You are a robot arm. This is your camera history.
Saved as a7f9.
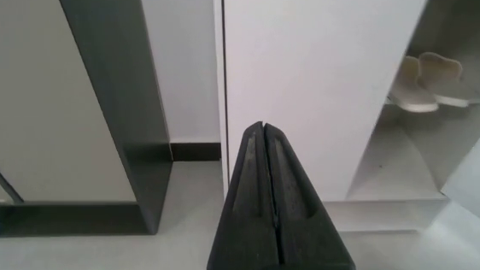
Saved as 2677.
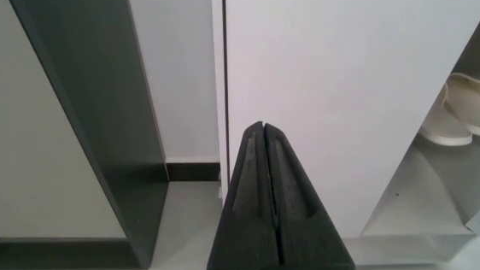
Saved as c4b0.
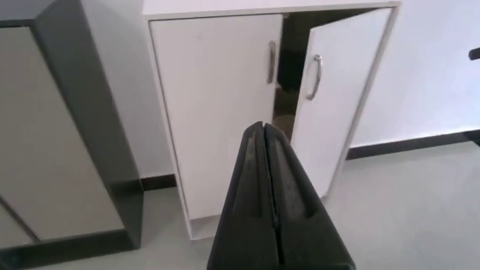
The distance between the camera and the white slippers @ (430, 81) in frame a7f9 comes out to fifty-two centimetres.
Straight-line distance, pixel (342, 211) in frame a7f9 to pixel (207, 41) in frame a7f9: fifty-two centimetres.
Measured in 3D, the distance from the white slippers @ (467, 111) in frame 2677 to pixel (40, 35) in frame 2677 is sixty centimetres.
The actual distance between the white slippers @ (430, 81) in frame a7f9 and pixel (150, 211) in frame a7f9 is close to sixty-four centimetres.
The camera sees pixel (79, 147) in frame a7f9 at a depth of forty-eight centimetres.
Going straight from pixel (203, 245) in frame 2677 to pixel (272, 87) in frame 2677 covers forty-seven centimetres.
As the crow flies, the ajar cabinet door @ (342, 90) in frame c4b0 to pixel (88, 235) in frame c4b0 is eighty-three centimetres.
